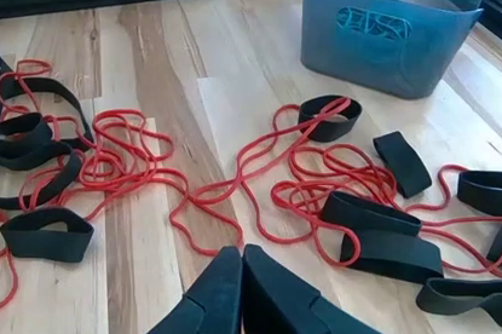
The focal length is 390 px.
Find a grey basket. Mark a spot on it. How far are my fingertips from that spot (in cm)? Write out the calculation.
Where the fingertips would meet: pixel (245, 262), depth ≈ 10.9 cm
Grey basket: pixel (381, 41), depth ≈ 31.8 cm
Ahead = object depth − fingertip depth = 31.8 − 10.9 = 20.9 cm
Right of the fingertips ≈ 13.2 cm
Down from the fingertips ≈ -14.3 cm
Straight-line distance = √(ahead² + right² + down²) = √(20.9² + 13.2² + (-14.3)²) = 28.6 cm
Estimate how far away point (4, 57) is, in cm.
40.4
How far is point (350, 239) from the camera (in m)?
0.239
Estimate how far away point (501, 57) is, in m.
0.380
